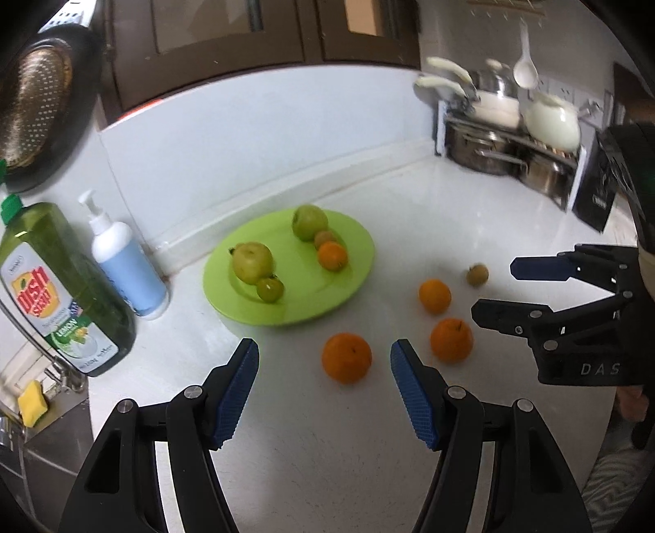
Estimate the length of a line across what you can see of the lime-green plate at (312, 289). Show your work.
Real size ≈ 21.6 cm
Edges: (203, 284), (374, 248)
Apparent size = √((374 - 203)² + (284 - 248)²) = 175 px
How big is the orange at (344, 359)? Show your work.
Real size ≈ 4.0 cm
Edges: (334, 379), (358, 335)
Apparent size = √((358 - 334)² + (379 - 335)²) = 50 px
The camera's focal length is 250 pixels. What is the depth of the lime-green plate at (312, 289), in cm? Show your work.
Distance from the camera = focal length × real size / apparent size = 250 × 21.6 / 175 = 30.9 cm
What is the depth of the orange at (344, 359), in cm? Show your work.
Distance from the camera = focal length × real size / apparent size = 250 × 4.0 / 50 = 20.0 cm
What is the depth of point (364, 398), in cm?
19.2
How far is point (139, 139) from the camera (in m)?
0.224
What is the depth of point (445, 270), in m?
0.288
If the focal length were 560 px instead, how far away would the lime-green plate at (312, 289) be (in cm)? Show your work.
Distance from the camera = focal length × real size / apparent size = 560 × 21.6 / 175 = 69.1 cm
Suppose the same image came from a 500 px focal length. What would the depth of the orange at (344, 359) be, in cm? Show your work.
Distance from the camera = focal length × real size / apparent size = 500 × 4.0 / 50 = 40.0 cm
